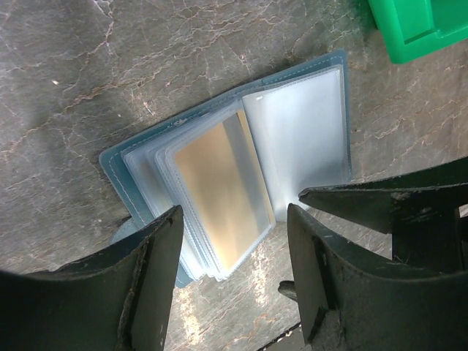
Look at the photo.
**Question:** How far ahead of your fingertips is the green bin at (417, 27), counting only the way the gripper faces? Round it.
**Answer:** 4 inches from the fingertips.

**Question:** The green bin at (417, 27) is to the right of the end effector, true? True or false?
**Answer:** True

